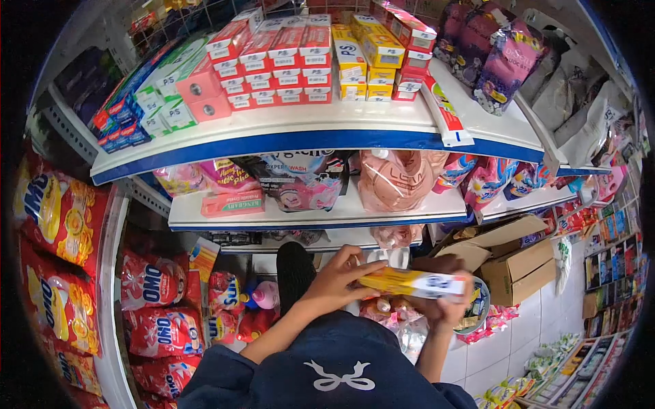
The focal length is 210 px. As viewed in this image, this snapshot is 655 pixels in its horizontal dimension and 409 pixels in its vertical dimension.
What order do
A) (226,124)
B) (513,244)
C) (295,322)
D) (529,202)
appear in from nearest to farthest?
(226,124) < (295,322) < (529,202) < (513,244)

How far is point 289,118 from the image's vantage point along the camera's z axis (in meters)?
0.218

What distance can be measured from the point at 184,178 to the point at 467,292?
0.665m

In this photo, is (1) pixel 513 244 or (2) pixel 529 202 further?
(1) pixel 513 244

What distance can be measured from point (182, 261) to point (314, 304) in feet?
2.371

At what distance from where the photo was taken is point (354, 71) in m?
0.197

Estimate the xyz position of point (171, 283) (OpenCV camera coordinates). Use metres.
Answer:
(-0.594, 0.282, 0.558)

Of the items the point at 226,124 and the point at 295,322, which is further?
the point at 295,322

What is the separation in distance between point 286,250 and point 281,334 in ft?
1.598

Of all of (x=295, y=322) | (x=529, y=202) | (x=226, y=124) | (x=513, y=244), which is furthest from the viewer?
(x=513, y=244)

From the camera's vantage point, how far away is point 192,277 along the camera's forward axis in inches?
28.17

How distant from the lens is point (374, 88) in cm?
21.5

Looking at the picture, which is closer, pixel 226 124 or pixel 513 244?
pixel 226 124

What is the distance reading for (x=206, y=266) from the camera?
0.739 metres

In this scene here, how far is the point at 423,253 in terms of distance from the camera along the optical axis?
104.3 cm

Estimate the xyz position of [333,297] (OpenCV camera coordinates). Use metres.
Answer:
(-0.002, 0.138, 0.296)

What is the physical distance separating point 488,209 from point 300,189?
1.936 feet

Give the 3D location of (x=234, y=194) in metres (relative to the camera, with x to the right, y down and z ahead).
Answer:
(-0.257, -0.028, 0.499)

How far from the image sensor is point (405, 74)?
19.3 cm

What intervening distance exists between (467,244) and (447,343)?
0.726 m

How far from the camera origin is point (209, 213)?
48.1cm

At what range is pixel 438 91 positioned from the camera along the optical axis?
0.223 meters

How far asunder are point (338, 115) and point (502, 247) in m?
1.398
